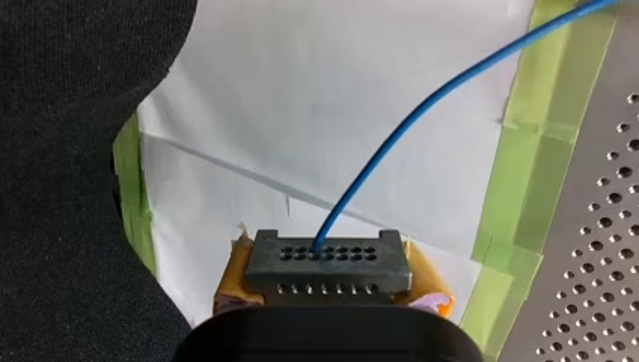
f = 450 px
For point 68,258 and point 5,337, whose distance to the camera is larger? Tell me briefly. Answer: Point 68,258, it's more distant.
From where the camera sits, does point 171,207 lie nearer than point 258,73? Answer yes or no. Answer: No.
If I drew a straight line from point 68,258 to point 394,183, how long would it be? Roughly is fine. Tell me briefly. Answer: Estimated: 37 cm.
